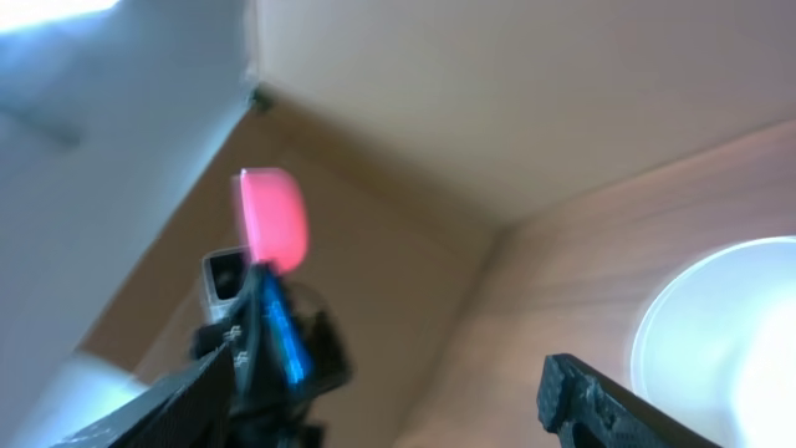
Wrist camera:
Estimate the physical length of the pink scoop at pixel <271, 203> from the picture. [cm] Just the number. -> 6.6
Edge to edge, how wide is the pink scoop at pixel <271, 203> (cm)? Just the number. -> 3.8
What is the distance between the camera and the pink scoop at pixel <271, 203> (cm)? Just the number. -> 24.5
